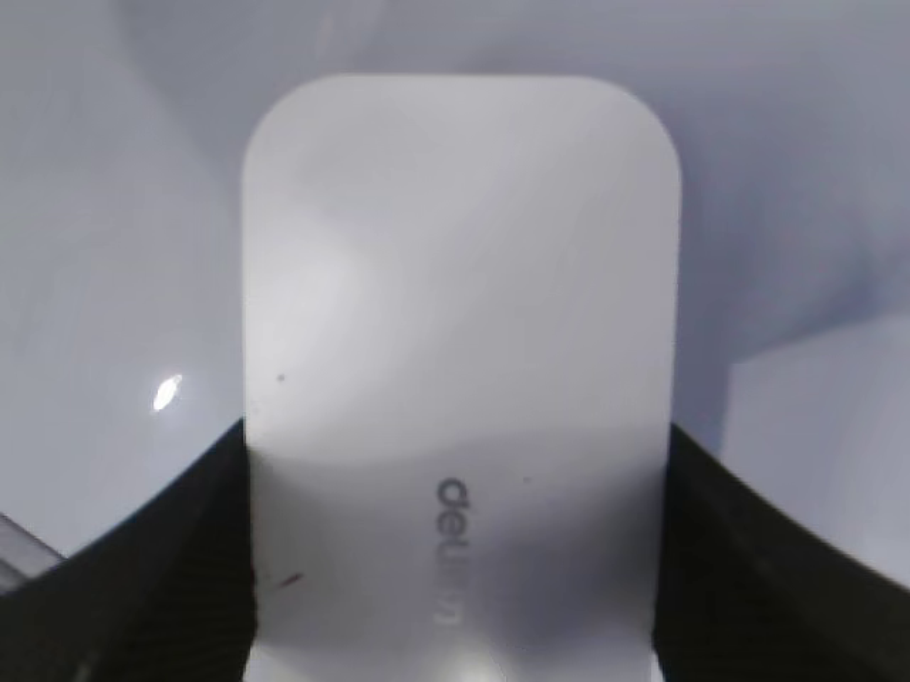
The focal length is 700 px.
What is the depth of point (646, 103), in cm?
13.0
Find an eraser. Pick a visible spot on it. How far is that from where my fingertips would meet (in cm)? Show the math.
Where the fingertips would meet: at (451, 461), depth ~ 12.1 cm
Eraser: at (455, 327), depth ~ 9.4 cm
Ahead = object depth - fingertip depth = 9.4 - 12.1 = -2.7 cm
Right of the fingertips ~ 0.1 cm
Down from the fingertips ~ -2.4 cm
Total distance = sqrt(ahead**2 + right**2 + down**2) = sqrt((-2.7)**2 + 0.1**2 + (-2.4)**2) = 3.6 cm
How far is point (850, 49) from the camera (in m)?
0.125
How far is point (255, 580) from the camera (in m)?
0.102
